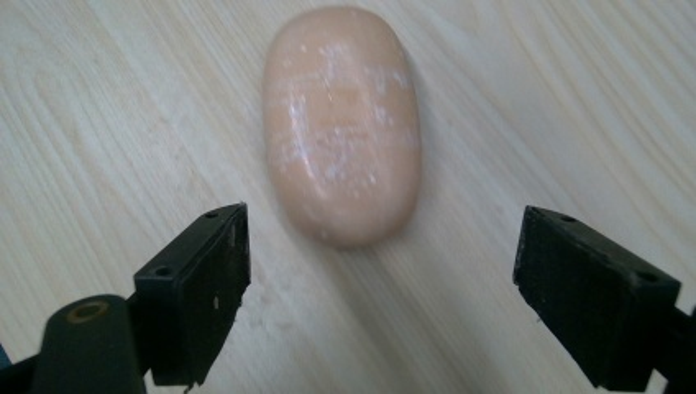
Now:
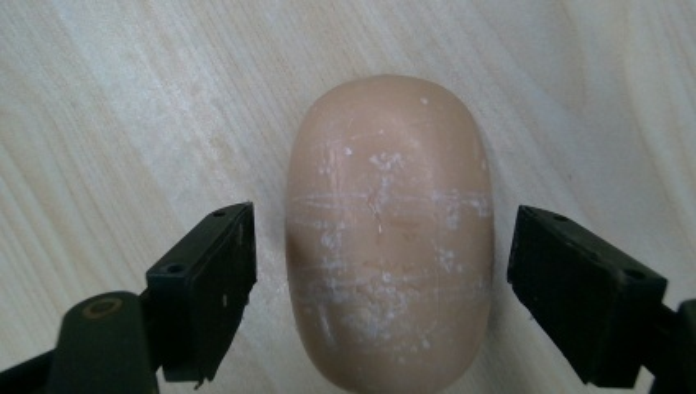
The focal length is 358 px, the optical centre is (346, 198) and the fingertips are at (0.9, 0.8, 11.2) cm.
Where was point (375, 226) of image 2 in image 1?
[326, 96]
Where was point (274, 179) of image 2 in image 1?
[254, 99]
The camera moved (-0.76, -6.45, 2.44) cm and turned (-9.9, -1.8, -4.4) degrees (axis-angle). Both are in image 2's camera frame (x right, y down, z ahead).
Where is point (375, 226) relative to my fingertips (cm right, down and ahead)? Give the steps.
In image 1: (326, 96)
Lens distortion: small
Corrected for the turn = (326, 96) rotated by (9.9, 1.8, 4.4) degrees = (347, 24)
Parallax in y = 24 − 226 = -202 px
Pixels from centre = 24 − 198 = -174 px
Depth = (focal length × move down − pixels from centre × move ahead) ÷ parallax = (358 × (-6.45) − (-174) × 2.44) ÷ (-202) = (-2309.1 − (-424.56)) ÷ (-202) = -1884.54 ÷ (-202) = 9.3 cm
Right of the camera = (x − centre x) × depth ÷ focal length = (375 − 346) × 9.3 ÷ 358 = 0.8 cm
Down from the camera = (y − centre y) × depth ÷ focal length = (226 − 198) × 9.3 ÷ 358 = 0.7 cm
Offset = (right, down, depth) − fingertips = (0.8, 0.7, 9.3) − (0.9, 0.8, 11.2) = (-0.1, -0.1, -1.9) cm
Would the fingertips close on that exact spot? yes
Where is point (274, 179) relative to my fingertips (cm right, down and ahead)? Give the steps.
In image 1: (254, 99)
Lens distortion: small
Corrected for the turn = (254, 99) rotated by (9.9, 1.8, 4.4) degrees = (271, 22)
Parallax in y = 22 − 179 = -157 px
Pixels from centre = 22 − 198 = -176 px
Depth = (focal length × move down − pixels from centre × move ahead) ÷ parallax = (358 × (-6.45) − (-176) × 2.44) ÷ (-157) = (-2309.1 − (-429.44)) ÷ (-157) = -1879.66 ÷ (-157) = 12.0 cm
Right of the camera = (x − centre x) × depth ÷ focal length = (274 − 346) × 12.0 ÷ 358 = -2.4 cm
Down from the camera = (y − centre y) × depth ÷ focal length = (179 − 198) × 12.0 ÷ 358 = -0.6 cm
Offset = (right, down, depth) − fingertips = (-2.4, -0.6, 12.0) − (0.9, 0.8, 11.2) = (-3.3, -1.4, 0.8) cm
Would the fingertips close on that exact spot? maybe
